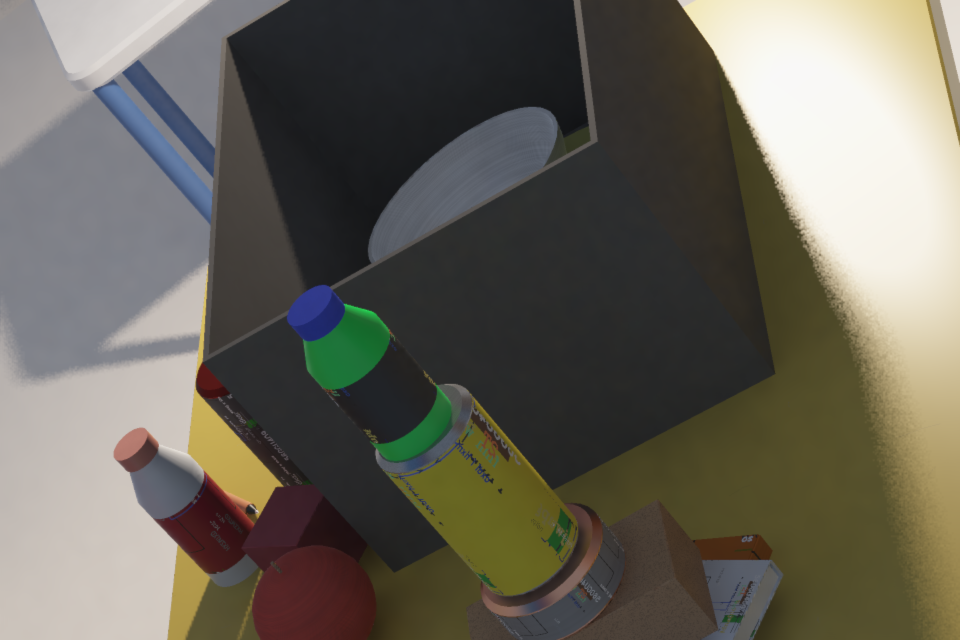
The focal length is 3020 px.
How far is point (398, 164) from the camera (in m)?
2.332
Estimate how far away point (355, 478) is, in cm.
200.6
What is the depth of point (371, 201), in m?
2.352
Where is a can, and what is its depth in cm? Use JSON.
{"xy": [487, 501], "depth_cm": 171.1}
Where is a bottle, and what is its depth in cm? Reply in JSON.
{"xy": [188, 506], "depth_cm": 211.6}
